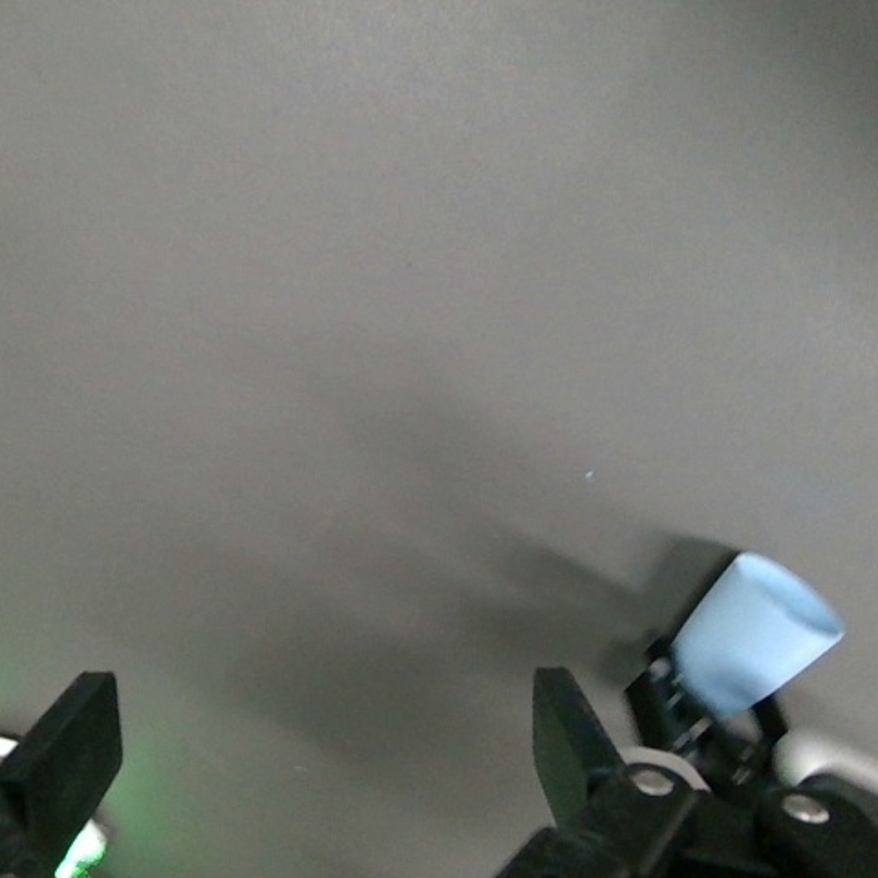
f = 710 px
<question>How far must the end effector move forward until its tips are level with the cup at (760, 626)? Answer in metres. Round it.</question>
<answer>0.27 metres</answer>
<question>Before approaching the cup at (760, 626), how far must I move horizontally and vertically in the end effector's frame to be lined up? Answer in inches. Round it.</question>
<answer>right 10 inches / down 3 inches</answer>
